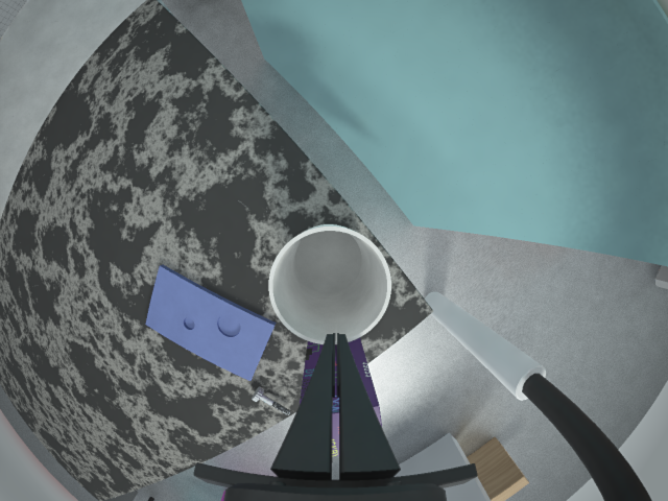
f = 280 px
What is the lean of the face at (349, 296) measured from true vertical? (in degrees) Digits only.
1

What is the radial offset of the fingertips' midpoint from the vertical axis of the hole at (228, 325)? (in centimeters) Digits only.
20

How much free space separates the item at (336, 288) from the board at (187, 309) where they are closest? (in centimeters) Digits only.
8

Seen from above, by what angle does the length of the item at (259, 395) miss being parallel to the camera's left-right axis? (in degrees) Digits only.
38

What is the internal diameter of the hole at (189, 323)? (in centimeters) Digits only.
2

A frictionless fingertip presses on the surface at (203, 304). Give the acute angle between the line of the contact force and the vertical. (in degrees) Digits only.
0

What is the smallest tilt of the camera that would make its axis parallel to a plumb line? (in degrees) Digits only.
7

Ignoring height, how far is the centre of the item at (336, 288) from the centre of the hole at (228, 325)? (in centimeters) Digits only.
19

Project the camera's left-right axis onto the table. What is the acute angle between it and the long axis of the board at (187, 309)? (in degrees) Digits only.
25

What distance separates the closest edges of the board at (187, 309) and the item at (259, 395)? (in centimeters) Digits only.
2

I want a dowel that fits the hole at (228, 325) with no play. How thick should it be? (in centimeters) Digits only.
4

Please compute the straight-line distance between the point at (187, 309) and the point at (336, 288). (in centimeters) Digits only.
25

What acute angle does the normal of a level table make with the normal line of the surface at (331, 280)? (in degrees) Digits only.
0

